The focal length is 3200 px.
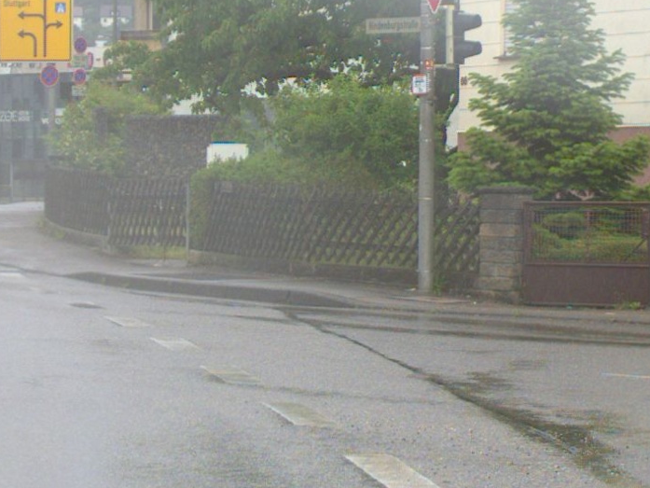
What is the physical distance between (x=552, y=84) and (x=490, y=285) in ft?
7.02

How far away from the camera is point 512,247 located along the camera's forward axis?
31303mm

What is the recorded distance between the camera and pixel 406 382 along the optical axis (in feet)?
67.0

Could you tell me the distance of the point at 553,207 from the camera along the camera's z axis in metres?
31.1

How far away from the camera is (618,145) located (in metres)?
32.0

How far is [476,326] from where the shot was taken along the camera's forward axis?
2707cm

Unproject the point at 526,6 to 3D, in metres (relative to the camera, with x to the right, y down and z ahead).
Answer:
(2.41, -2.81, 38.30)

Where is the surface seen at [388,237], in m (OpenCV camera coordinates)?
(0.65, -0.07, 33.06)

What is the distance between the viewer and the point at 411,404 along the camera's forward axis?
61.0 feet

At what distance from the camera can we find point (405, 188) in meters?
36.1

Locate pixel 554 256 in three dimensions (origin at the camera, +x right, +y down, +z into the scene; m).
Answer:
(2.23, 0.12, 31.19)

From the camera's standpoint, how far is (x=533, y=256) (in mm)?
31186

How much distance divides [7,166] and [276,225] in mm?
16640

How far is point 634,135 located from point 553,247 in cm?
191

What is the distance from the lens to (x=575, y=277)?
30829 mm

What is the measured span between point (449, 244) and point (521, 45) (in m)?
7.16
